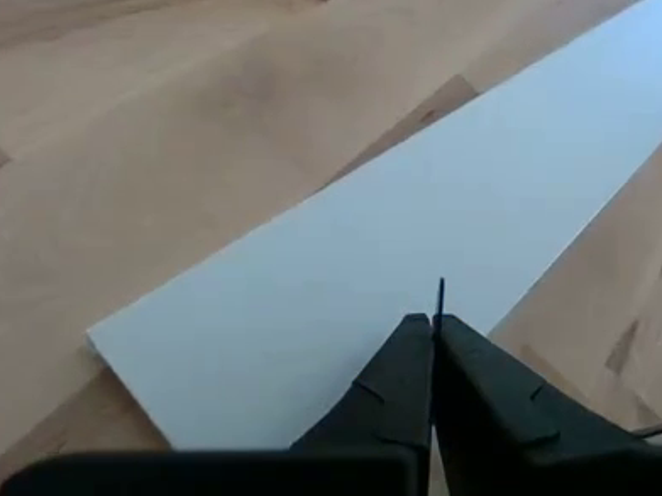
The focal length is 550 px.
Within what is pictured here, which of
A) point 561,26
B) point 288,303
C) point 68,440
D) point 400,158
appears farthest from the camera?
point 561,26

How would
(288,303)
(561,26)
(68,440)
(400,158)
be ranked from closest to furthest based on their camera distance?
(68,440) → (288,303) → (400,158) → (561,26)

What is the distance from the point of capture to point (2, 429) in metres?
0.09

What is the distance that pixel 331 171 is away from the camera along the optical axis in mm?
140

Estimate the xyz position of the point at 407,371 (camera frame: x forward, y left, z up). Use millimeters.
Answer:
(78, -11, -18)

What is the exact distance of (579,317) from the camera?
14.7cm

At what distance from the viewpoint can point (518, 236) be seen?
0.502 feet

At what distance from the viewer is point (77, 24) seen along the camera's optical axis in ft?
0.44

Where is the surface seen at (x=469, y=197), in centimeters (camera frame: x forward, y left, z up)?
(15.3, -3.9, 1.4)

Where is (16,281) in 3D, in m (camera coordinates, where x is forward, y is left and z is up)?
(0.104, 0.056, -0.006)

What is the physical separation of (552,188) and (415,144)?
0.05 m

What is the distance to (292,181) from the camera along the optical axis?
0.13 meters

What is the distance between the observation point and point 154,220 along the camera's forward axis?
0.387ft

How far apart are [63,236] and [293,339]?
4.9 cm

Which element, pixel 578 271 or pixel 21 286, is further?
pixel 578 271

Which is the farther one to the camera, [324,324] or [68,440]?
[324,324]

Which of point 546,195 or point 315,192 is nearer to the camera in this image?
point 315,192

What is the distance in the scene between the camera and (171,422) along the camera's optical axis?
0.333 feet

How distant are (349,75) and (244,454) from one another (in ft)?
0.45

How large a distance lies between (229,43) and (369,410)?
114mm

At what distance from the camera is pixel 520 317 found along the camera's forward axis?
0.14 meters

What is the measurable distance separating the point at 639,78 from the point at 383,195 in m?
0.15

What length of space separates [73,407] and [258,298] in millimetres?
38
